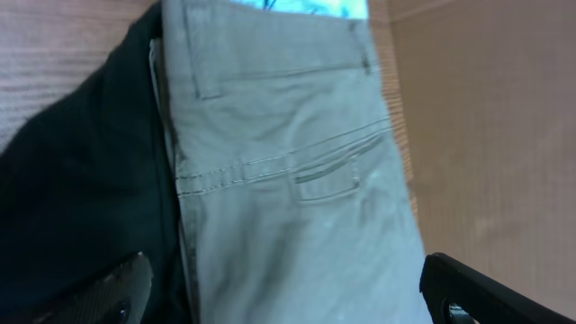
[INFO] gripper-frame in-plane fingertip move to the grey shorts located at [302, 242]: Right: 1.0 centimeters, then down: 5.0 centimeters.
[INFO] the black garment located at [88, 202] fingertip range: 10.7 centimeters.
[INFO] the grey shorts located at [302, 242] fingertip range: 8.9 centimeters.
